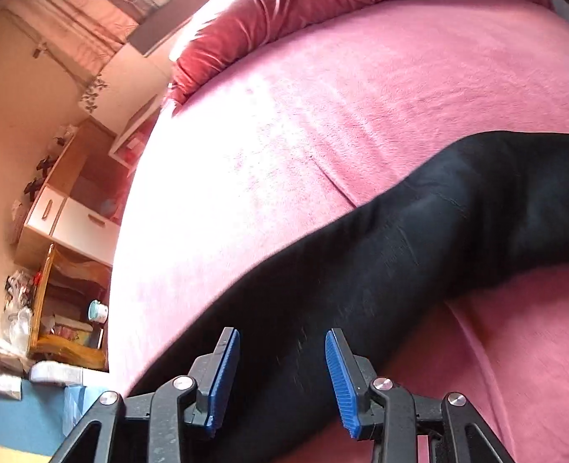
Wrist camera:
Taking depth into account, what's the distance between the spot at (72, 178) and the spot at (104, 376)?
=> 1345 mm
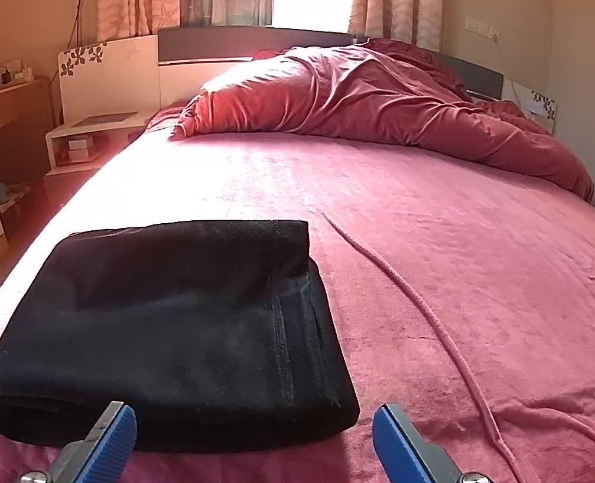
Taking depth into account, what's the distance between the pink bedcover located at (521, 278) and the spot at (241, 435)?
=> 481 mm
